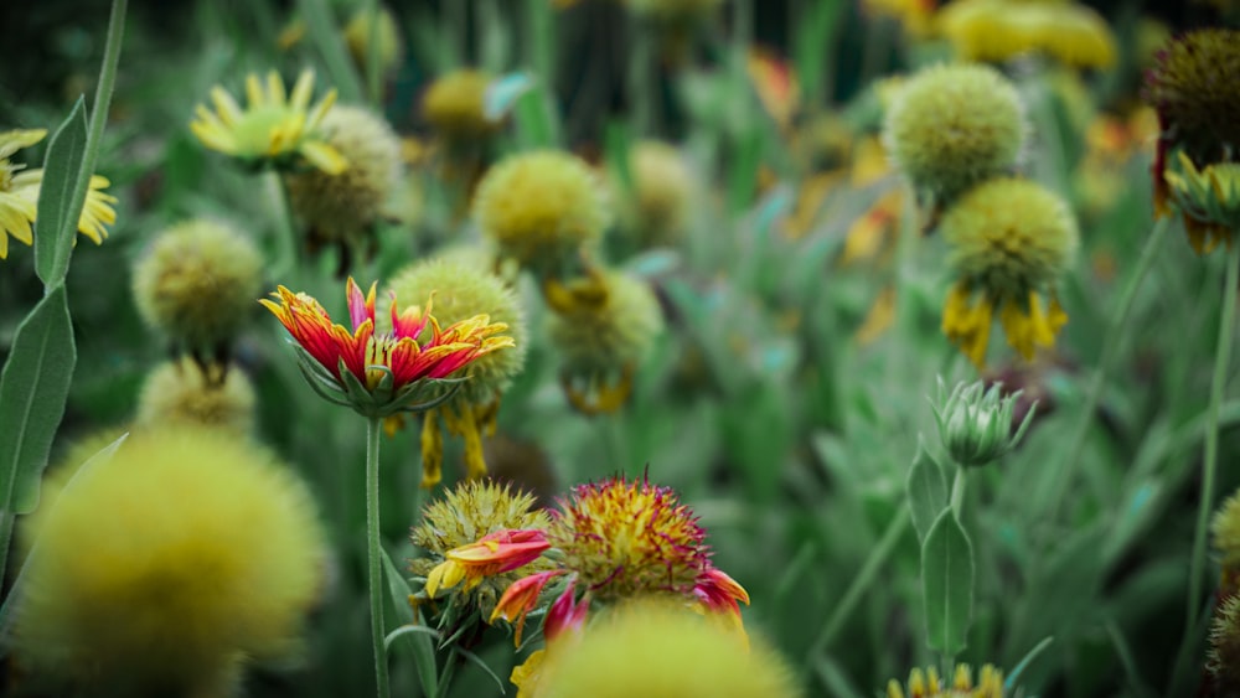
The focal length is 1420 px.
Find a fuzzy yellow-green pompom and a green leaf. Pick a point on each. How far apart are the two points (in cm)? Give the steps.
Fuzzy yellow-green pompom: at (464, 305), depth: about 31.1 cm
Green leaf: at (60, 198), depth: about 28.6 cm
Difference in the image plane: about 8.1 cm
Depth difference = 31.1 - 28.6 = 2.5 cm
Total distance = sqrt(difference in the image plane^2 + depth difference^2) = sqrt(8.1^2 + 2.5^2) = 8.5 cm
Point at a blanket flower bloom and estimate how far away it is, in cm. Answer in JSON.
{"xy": [623, 557], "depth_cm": 26.2}
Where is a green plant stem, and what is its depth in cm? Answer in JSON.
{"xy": [1104, 368], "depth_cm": 35.7}
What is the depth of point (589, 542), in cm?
26.3
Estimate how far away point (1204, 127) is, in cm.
33.8
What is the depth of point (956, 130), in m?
0.37
